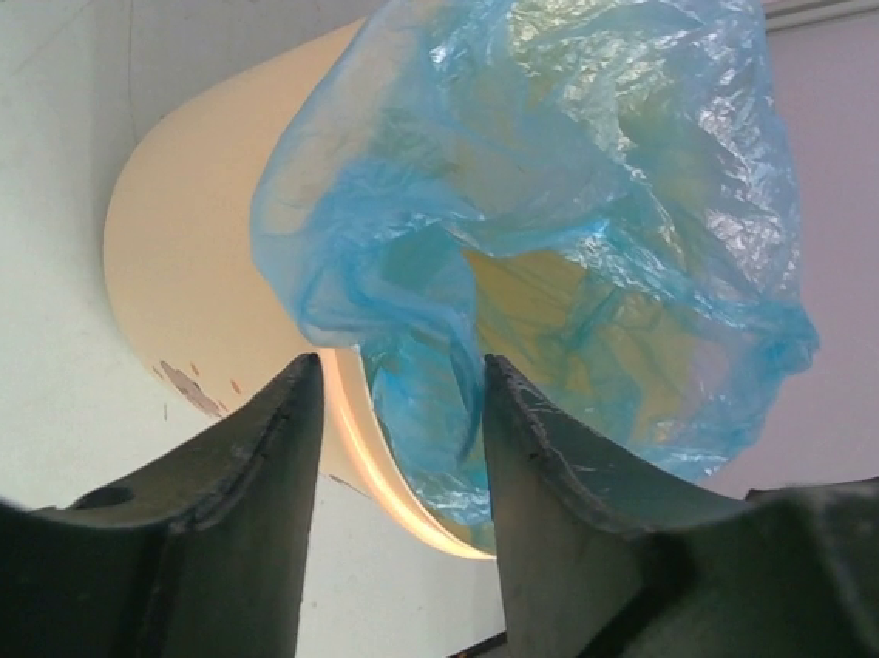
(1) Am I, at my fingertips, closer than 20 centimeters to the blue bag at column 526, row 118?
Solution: yep
